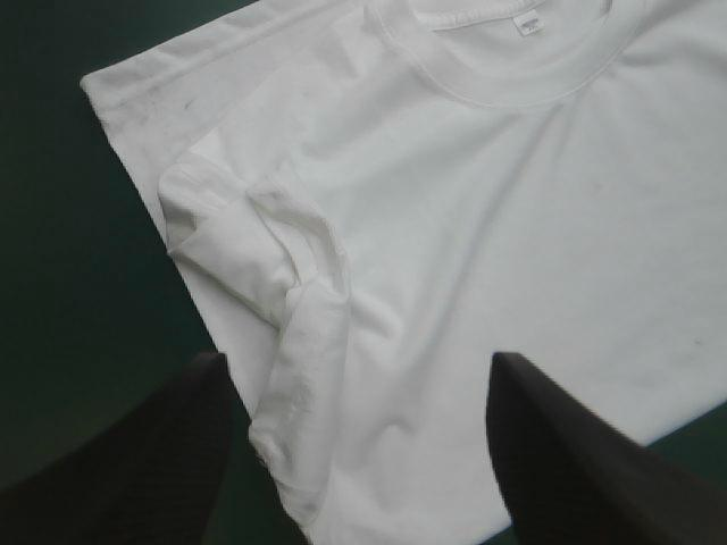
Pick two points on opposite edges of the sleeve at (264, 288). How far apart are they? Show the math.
True span ≈ 22.7 cm
Endpoints: (228, 118), (313, 519)
Span in pixels = √((313 - 228)² + (519 - 118)²) = 410 px
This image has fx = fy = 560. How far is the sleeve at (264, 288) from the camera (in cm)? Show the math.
Depth = focal length · true span / span in pixels = 560 · 22.7 / 410 = 31.0 cm
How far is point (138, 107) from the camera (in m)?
0.33
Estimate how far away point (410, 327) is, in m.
0.32
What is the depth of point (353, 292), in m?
0.32
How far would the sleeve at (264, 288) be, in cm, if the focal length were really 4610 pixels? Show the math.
Depth = focal length · true span / span in pixels = 4610 · 22.7 / 410 = 255.2 cm
